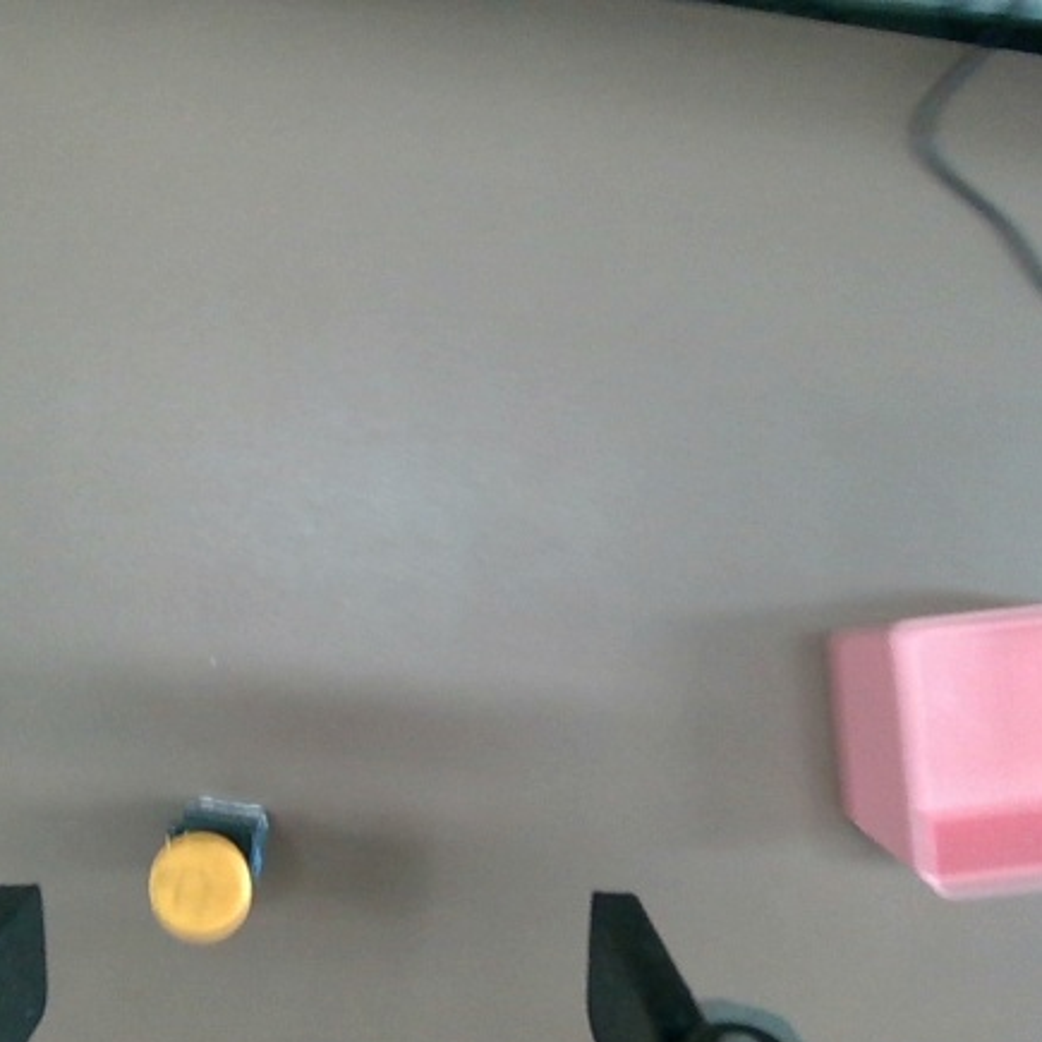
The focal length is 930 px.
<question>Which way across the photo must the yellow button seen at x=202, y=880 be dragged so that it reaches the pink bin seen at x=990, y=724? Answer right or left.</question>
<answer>Right</answer>
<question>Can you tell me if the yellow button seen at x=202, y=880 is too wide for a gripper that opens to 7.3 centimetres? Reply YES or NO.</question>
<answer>NO</answer>
